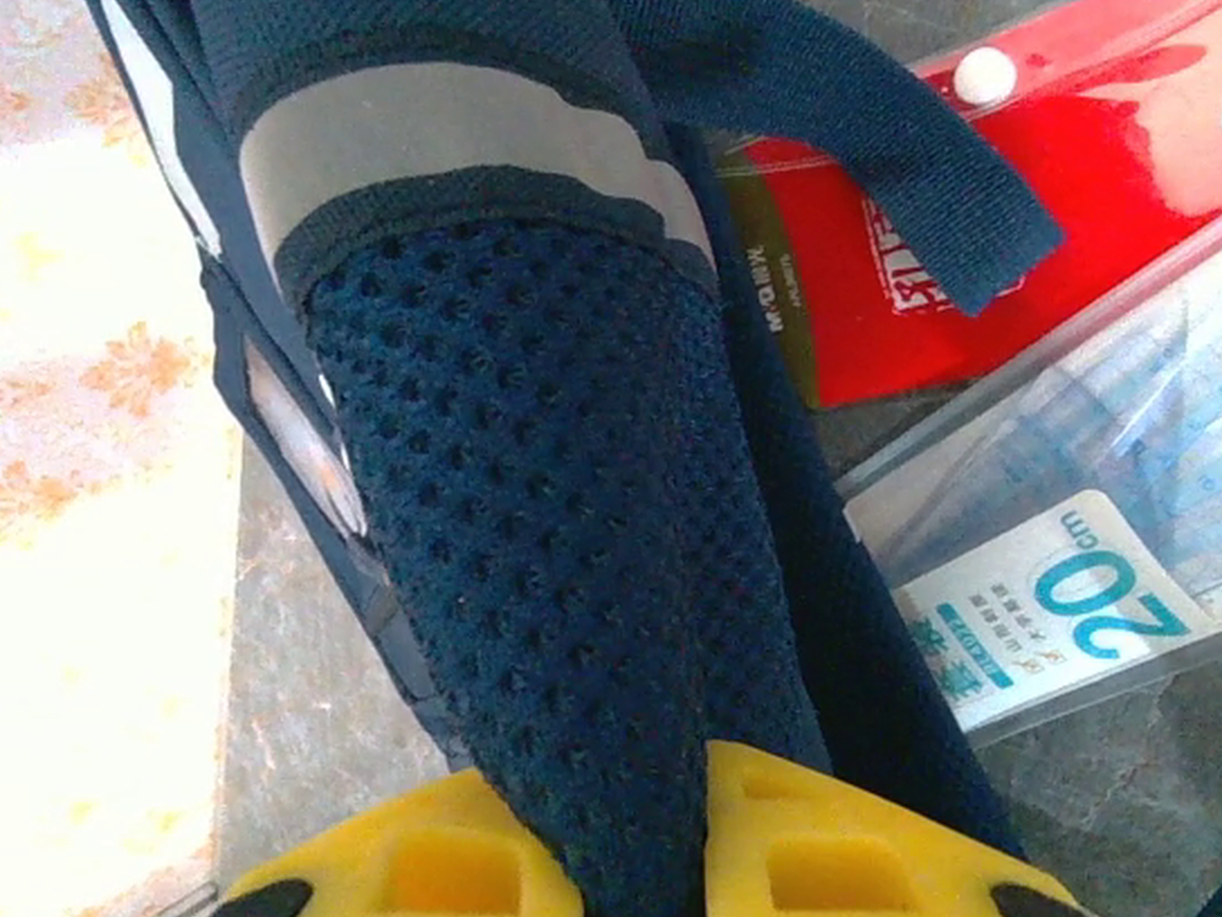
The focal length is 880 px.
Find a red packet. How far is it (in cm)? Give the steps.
Location: (1157, 100)
Endpoints: (1020, 25), (1130, 276)
Span in the image = sqrt((1130 - 1020)**2 + (276 - 25)**2) = 274 px
True span ~ 6.3 cm
Distance from the camera = focal length * true span / span in the image = 880 * 6.3 / 274 = 20.2 cm
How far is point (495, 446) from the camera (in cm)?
7.1
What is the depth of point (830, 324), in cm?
24.8
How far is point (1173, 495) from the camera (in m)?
0.207
